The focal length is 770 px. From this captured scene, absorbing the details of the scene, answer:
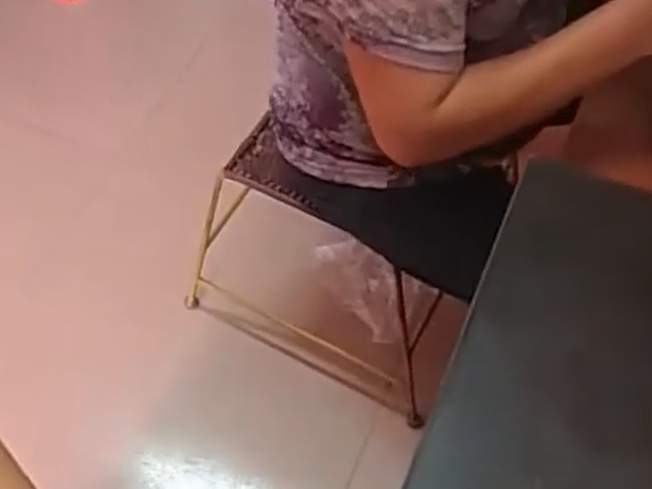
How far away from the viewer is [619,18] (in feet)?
1.997

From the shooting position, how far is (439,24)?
598 mm

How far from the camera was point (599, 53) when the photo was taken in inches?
24.10

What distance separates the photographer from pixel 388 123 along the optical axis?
65.9 centimetres

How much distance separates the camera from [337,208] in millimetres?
862

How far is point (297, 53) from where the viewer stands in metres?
0.770

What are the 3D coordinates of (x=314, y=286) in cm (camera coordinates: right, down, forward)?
(-2.2, 6.5, 120.7)

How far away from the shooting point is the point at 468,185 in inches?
31.88

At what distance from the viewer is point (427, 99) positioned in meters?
0.623

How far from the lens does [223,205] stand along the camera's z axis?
110.8 cm

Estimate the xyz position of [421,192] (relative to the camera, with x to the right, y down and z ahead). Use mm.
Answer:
(99, -56, 828)
